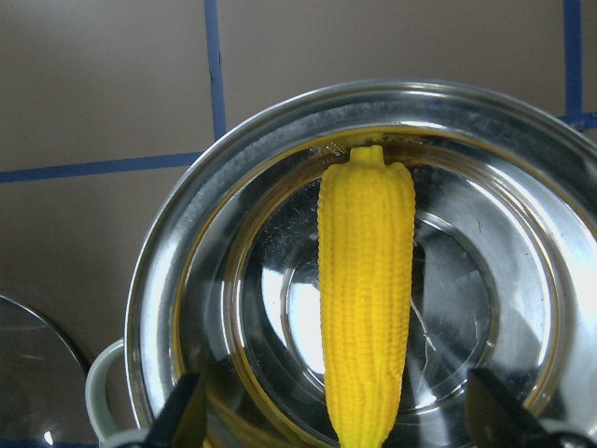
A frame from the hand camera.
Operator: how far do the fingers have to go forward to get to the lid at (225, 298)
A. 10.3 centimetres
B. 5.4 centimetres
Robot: A.
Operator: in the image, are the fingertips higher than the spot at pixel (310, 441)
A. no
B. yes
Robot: B.
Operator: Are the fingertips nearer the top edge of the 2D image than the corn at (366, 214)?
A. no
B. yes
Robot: A.
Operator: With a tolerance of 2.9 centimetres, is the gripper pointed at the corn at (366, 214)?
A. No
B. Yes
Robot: A.
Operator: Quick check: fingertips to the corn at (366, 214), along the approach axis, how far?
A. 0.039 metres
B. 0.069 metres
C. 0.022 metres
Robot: B.
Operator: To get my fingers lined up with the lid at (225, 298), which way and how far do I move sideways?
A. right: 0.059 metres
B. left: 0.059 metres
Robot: B.
